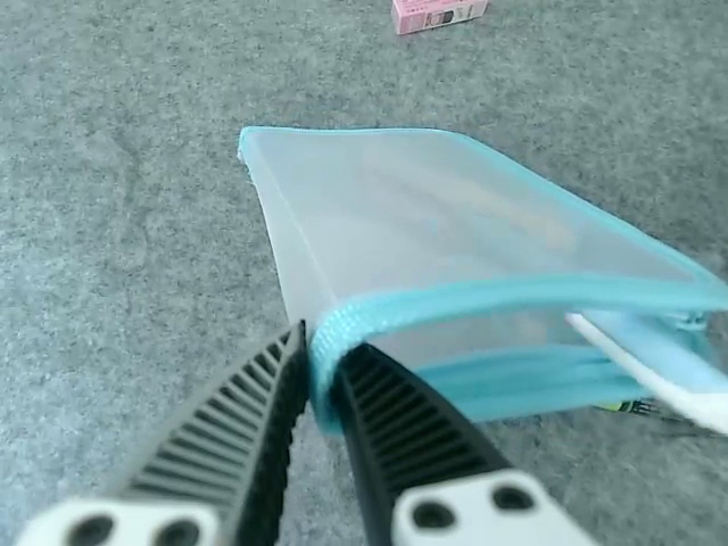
distance camera to the point at x=338, y=84 ... 30.7 centimeters
distance camera to the point at x=93, y=101 ... 30.1 centimeters
distance camera to the point at x=719, y=190 ... 28.8 centimeters
distance camera to the point at x=110, y=50 ... 31.0 centimeters
